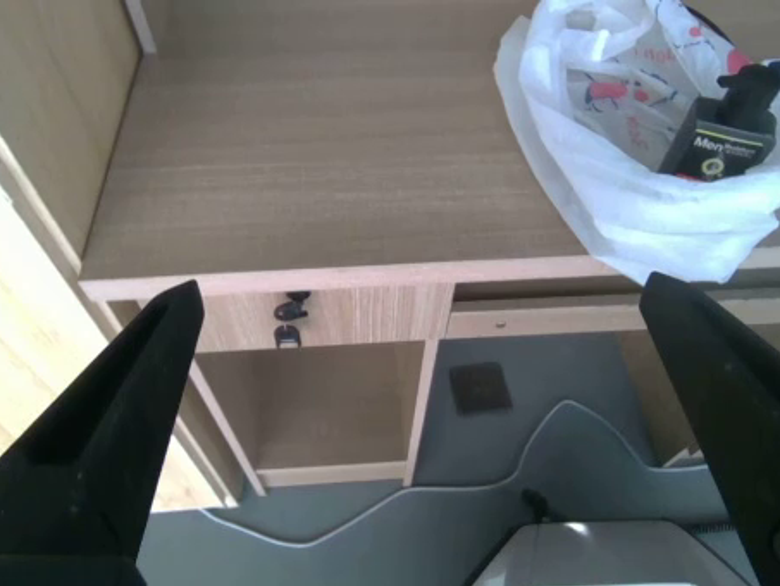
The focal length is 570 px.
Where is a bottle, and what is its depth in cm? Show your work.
Location: (724, 140)
Edge pixels: (693, 108), (772, 148)
Apparent size = √((772 − 693)² + (148 − 108)²) = 89 px
Actual size ≈ 6.3 cm
Distance from the camera = focal length × actual size ÷ apparent size = 570 × 6.3 ÷ 89 = 40.3 cm
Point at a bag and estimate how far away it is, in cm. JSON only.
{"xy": [605, 69], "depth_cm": 59.2}
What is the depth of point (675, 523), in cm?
102.0
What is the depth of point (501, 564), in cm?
90.1
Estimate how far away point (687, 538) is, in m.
0.965
